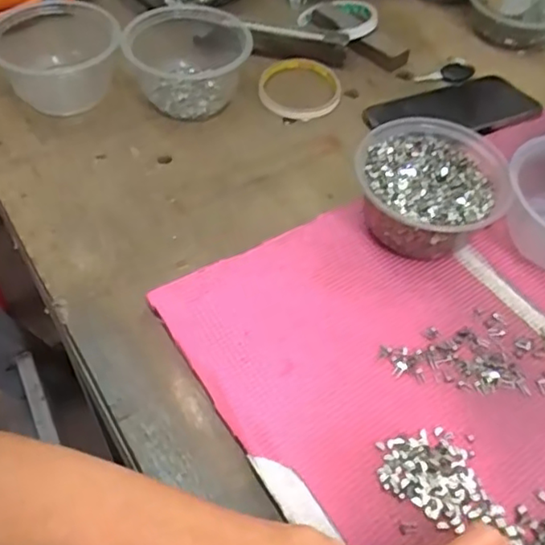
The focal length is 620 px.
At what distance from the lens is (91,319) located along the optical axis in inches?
17.49

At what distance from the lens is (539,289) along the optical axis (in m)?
0.468

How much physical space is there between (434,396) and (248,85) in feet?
1.160

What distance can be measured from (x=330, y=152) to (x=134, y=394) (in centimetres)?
28.6

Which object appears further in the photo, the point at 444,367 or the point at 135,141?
the point at 135,141

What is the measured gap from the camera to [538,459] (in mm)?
383

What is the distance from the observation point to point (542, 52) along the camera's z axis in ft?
2.230

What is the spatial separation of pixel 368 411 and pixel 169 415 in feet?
0.424

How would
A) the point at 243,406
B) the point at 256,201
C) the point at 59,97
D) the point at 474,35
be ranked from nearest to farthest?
1. the point at 243,406
2. the point at 256,201
3. the point at 59,97
4. the point at 474,35

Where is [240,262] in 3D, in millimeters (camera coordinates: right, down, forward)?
(-24, -8, 468)

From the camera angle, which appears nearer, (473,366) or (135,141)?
(473,366)

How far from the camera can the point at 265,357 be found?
42.1 centimetres

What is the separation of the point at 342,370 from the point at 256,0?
1.618 feet

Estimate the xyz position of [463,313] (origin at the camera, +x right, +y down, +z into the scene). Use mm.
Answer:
(139, 30, 449)

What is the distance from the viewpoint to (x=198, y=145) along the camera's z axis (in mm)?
558

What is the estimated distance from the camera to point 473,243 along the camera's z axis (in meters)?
0.486

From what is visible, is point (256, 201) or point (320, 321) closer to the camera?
point (320, 321)

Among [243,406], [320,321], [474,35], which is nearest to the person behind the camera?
[243,406]

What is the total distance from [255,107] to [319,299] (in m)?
0.229

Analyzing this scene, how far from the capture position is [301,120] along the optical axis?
23.30 inches

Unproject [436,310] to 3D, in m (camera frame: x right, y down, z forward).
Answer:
(0.120, 0.028, 0.450)

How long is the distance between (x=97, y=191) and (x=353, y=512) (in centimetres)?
32.6

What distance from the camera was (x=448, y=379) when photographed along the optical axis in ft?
1.363
